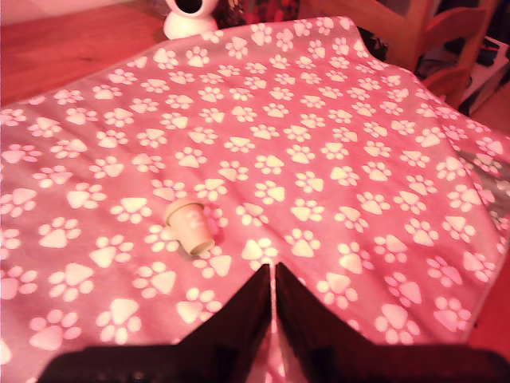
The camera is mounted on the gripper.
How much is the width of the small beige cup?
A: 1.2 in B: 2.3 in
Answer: A: 1.2 in
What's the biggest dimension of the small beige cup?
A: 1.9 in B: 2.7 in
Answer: A: 1.9 in
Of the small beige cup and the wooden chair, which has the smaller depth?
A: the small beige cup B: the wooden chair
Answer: A: the small beige cup
